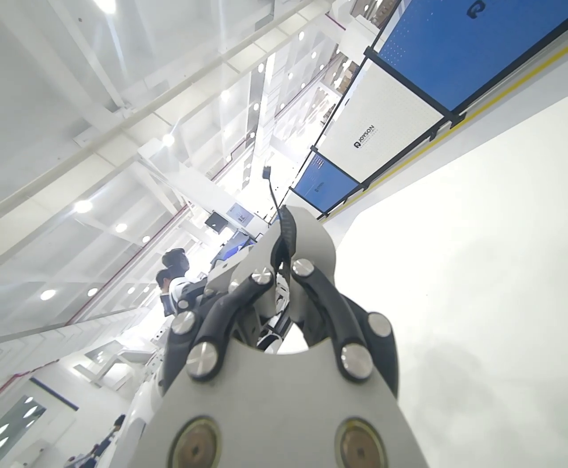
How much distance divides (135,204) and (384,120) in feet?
22.75

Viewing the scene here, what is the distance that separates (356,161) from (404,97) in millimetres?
975

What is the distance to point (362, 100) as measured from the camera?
2239 mm

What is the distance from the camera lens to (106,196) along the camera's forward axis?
5153 millimetres

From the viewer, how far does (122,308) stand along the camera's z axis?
7.18 meters

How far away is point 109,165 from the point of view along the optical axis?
14.739 ft

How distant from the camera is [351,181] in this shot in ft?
10.58

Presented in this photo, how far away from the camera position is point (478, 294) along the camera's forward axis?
0.21 meters

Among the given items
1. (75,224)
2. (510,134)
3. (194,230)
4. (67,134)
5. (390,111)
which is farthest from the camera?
(194,230)

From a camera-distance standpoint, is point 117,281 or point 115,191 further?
point 117,281

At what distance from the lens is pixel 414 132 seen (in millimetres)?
2246

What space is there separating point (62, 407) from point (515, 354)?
28.919 feet

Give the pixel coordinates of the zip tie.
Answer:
(272, 189)

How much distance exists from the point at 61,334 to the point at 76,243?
110.73 inches

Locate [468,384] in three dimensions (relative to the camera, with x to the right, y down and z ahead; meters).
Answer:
(0.155, 0.139, 0.171)

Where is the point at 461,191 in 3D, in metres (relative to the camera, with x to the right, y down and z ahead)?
(0.286, -0.053, 0.331)

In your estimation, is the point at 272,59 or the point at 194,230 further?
the point at 194,230

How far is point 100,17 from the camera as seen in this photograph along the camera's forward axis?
3.47 metres
